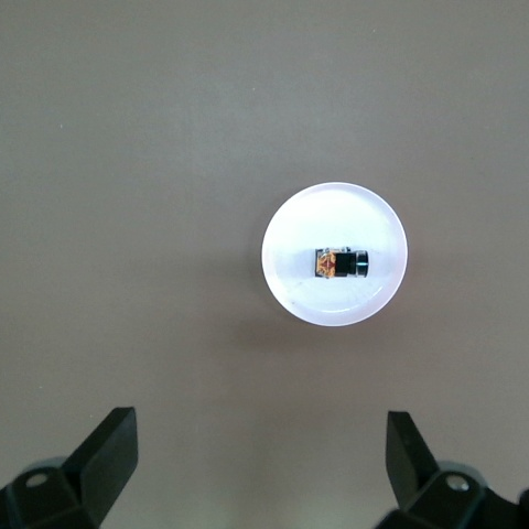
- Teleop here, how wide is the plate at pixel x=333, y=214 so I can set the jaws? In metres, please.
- Best guess: 0.186 metres.
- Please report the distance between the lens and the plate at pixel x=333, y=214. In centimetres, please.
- The camera is 54.8 centimetres from the plate at pixel x=333, y=214.
